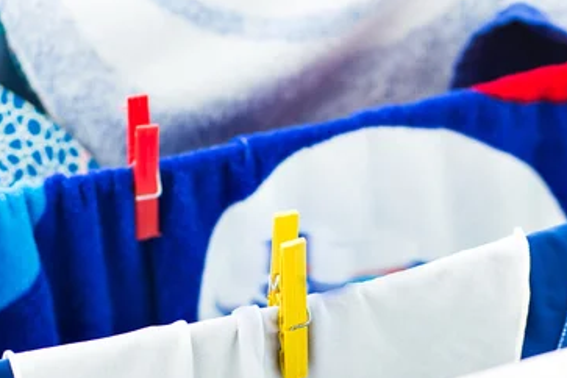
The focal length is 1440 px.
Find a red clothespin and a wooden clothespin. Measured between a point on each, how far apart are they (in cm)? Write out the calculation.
Red clothespin: pixel (144, 167), depth ≈ 69.4 cm
Wooden clothespin: pixel (291, 294), depth ≈ 63.7 cm
Gap across the image ≈ 9.3 cm
Depth gap = 69.4 − 63.7 = 5.7 cm
Straight-line distance = √(gap across the image² + depth gap²) = √(9.3² + 5.7²) = 10.9 cm
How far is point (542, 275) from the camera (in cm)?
70.2
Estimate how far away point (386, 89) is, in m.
0.835
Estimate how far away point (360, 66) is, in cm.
82.8
